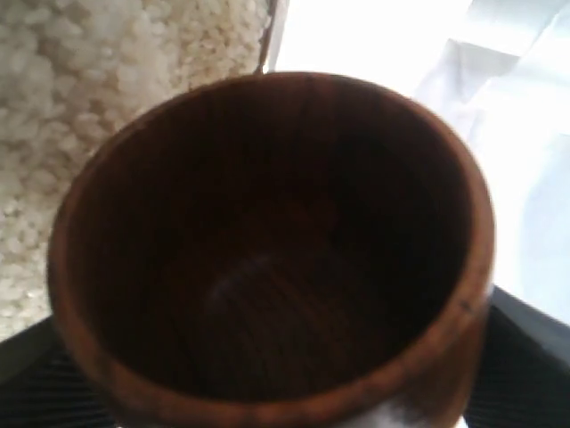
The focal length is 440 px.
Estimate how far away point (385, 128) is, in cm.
10.4
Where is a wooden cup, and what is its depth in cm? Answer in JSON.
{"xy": [267, 249], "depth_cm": 13.1}
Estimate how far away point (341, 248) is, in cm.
13.1
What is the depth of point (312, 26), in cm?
21.6
